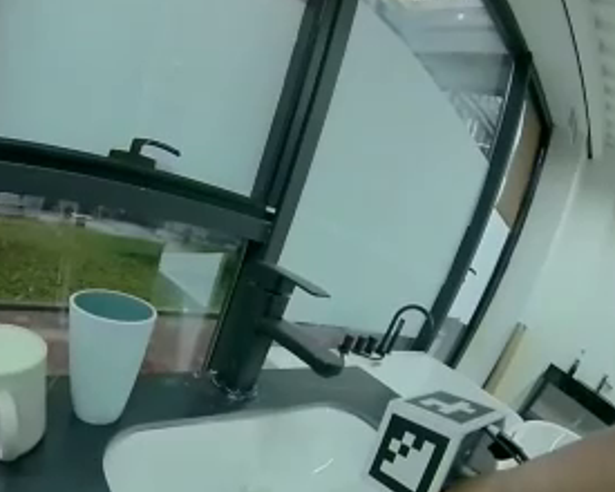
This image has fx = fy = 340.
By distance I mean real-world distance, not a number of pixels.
Between the spot at pixel (209, 233) and the spot at pixel (461, 273), the distance is 8.0 ft.
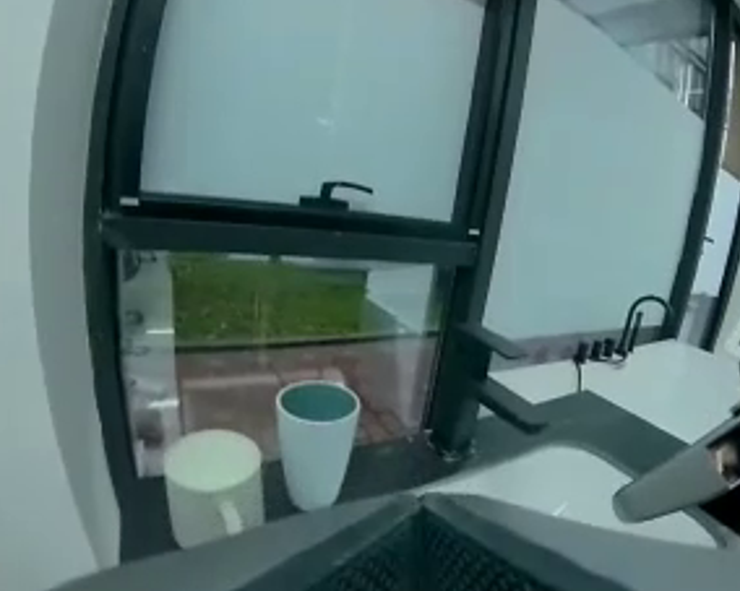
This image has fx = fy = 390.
Between the spot at pixel (689, 206) and the spot at pixel (603, 344), the distance is 4.6 ft.
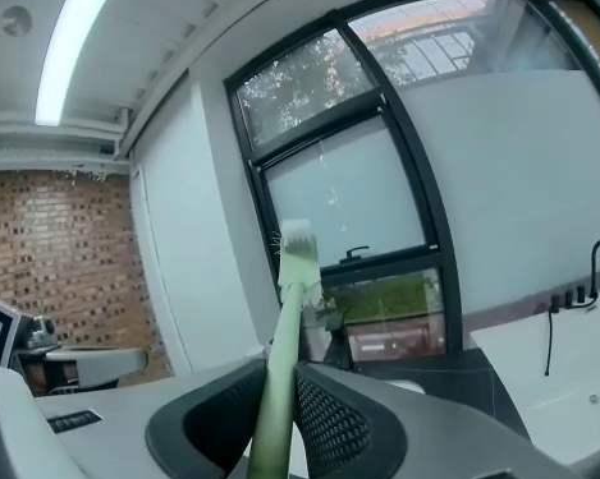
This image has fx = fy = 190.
Between the spot at pixel (340, 271) and the spot at pixel (334, 169), the distance is 2.3 ft.
